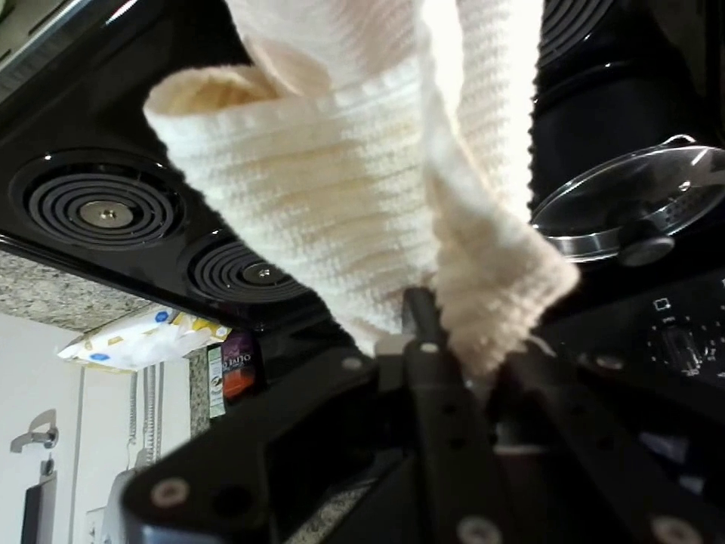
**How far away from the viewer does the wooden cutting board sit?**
not in frame

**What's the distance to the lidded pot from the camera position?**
56.7 cm

